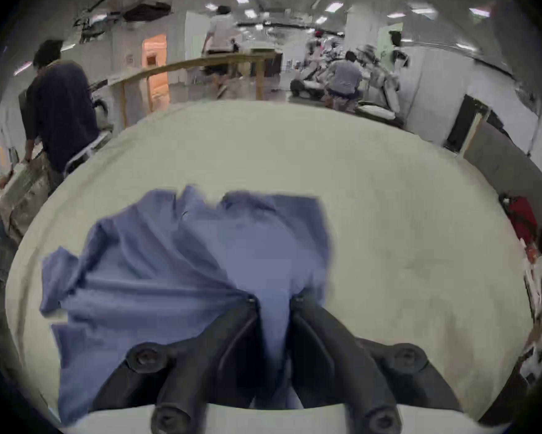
1. Which one's further back, the spot at pixel x=330, y=267 or the spot at pixel x=204, y=105? Return JSON.
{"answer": "spot at pixel x=204, y=105"}
2. Who's closer to the camera, the spot at pixel x=215, y=182 or the spot at pixel x=218, y=137? Return JSON.
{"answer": "spot at pixel x=215, y=182"}
3. Give the depth of the spot at pixel x=406, y=174 relative to the camera. Use millimeters. Return JSON.
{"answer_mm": 364}
4. So how far away from us is the spot at pixel x=172, y=181 in this picture in millimeters? Return JSON.
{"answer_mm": 284}
5. The spot at pixel x=132, y=138 is how far from the camera in millimeters? Return JSON.
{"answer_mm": 443}
6. How far is the spot at pixel x=330, y=267 located from the spot at pixel x=204, y=105 in millimeters? Return JSON.
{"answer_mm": 854}
7. How long would a straight line from the spot at pixel x=218, y=137 to the spot at pixel x=215, y=182 be in millimeters? Return JSON.
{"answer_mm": 198}
